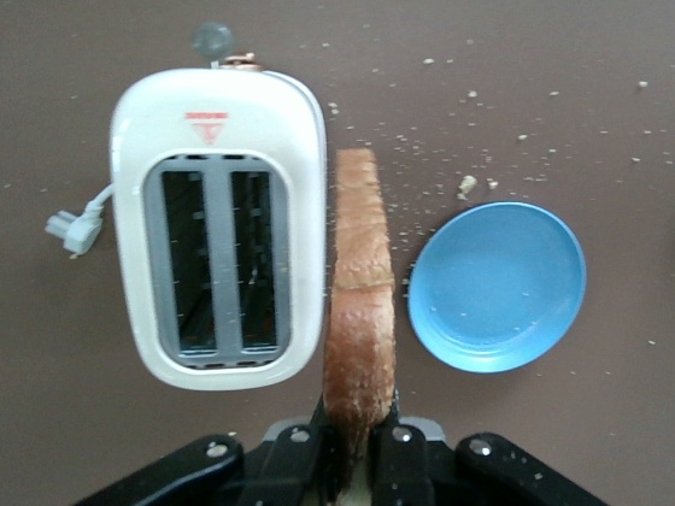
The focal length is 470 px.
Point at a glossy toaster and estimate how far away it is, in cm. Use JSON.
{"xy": [217, 133], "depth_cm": 27.9}
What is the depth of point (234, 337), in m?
0.319
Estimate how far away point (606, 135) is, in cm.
49.5
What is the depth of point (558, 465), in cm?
61.1
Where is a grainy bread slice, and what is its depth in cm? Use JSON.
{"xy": [359, 325], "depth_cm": 11.3}
